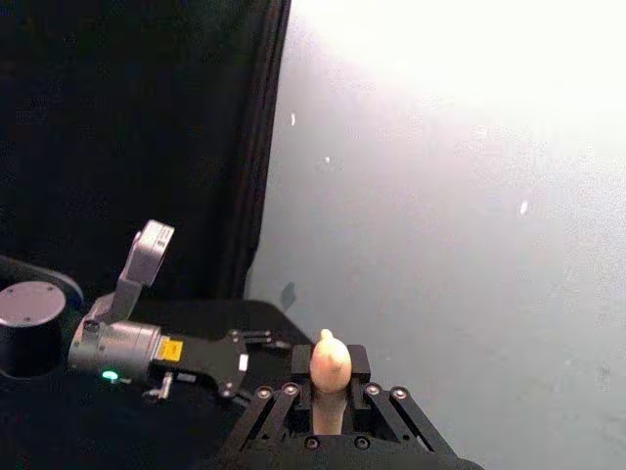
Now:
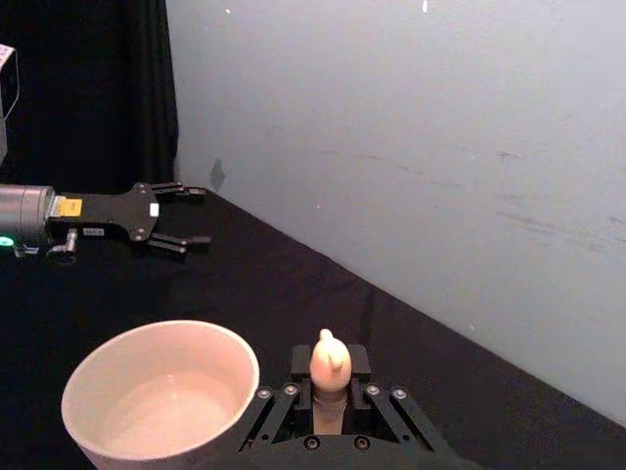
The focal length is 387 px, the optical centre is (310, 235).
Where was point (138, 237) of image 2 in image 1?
[226, 392]
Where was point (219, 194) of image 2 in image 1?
[286, 314]
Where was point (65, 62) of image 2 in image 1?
[179, 178]
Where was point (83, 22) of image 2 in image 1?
[202, 148]
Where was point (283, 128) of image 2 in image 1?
[363, 273]
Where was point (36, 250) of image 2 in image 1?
[129, 380]
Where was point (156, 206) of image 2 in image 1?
[245, 358]
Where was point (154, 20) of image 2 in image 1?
[259, 151]
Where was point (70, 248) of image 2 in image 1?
[165, 395]
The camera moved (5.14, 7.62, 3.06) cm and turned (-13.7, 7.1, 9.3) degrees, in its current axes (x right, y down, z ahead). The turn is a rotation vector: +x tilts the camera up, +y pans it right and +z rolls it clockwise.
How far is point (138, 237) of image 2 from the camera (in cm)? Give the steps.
In image 1: (226, 392)
Lens distortion: small
With the camera's turn undone = (226, 392) rotated by (13.7, -7.1, -9.3) degrees = (200, 310)
Shift in y = 310 - 237 = 73 px
Pixels from centre = 310 - 235 = 75 px
Depth = (focal length * move down - pixels from centre * move ahead) / shift = (387 * 7.62 - 75 * 3.06) / 73 = (2948.94 - 229.5) / 73 = 2719.44 / 73 = 37.3 cm
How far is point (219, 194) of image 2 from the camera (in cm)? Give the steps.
In image 1: (286, 314)
Lens distortion: small
With the camera's turn undone = (286, 314) rotated by (13.7, -7.1, -9.3) degrees = (244, 228)
Shift in y = 228 - 194 = 34 px
Pixels from centre = 228 - 235 = -7 px
Depth = (focal length * move down - pixels from centre * move ahead) / shift = (387 * 7.62 - (-7) * 3.06) / 34 = (2948.94 - (-21.42)) / 34 = 2970.36 / 34 = 87.4 cm
